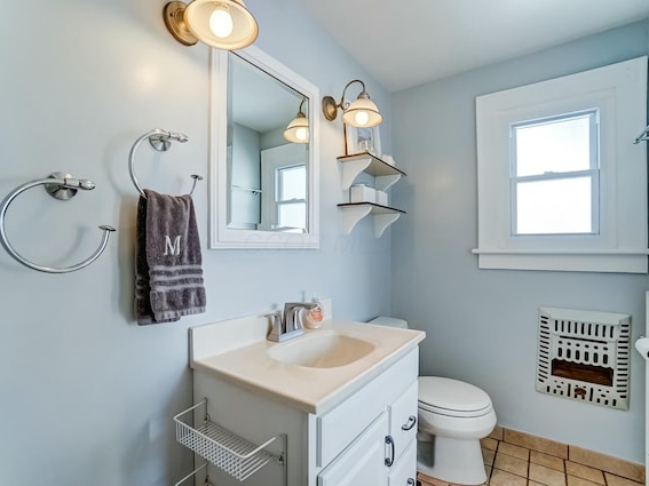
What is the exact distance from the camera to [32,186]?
696 millimetres

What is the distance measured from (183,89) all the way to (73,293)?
2.30 ft

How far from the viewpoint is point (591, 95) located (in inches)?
71.1

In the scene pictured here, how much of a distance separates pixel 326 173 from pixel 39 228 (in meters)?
1.25

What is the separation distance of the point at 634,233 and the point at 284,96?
192 centimetres

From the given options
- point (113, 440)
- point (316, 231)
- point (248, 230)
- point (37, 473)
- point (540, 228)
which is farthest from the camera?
point (540, 228)

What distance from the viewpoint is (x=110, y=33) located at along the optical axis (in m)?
0.86

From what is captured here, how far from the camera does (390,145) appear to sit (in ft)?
7.90

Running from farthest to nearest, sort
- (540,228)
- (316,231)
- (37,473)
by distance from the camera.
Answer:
(540,228) → (316,231) → (37,473)

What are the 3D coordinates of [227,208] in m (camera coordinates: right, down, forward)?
(-0.36, -0.13, 1.18)

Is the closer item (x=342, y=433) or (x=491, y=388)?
(x=342, y=433)

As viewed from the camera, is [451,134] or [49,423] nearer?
[49,423]

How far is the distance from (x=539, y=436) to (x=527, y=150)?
172cm

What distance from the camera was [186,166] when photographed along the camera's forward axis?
1053 mm

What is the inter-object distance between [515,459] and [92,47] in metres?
2.64

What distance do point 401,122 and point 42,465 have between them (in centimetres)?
251

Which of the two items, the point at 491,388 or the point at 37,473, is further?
the point at 491,388

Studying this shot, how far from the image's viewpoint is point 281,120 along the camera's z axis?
1.44 meters

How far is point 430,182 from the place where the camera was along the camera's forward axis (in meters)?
2.28

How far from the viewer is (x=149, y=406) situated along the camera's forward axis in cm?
94

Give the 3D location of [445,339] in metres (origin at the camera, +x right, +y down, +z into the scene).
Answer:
(0.83, 0.66, 2.21)

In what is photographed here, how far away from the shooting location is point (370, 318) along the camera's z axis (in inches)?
84.4

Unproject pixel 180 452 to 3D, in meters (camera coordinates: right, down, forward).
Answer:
(-0.47, 0.68, 1.03)
